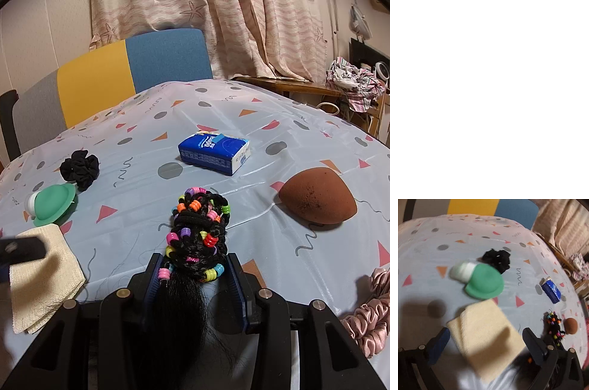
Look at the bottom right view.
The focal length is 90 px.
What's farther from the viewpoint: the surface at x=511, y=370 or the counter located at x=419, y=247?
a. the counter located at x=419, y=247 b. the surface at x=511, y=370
a. the counter located at x=419, y=247

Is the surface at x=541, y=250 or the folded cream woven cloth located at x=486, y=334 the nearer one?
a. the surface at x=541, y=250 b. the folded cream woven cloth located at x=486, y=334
b. the folded cream woven cloth located at x=486, y=334

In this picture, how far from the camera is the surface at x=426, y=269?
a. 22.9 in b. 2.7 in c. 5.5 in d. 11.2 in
c. 5.5 in

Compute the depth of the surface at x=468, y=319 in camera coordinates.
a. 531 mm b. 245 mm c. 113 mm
c. 113 mm

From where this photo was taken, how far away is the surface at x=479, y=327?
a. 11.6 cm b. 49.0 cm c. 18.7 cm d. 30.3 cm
a. 11.6 cm

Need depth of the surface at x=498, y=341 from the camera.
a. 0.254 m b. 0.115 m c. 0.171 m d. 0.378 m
b. 0.115 m

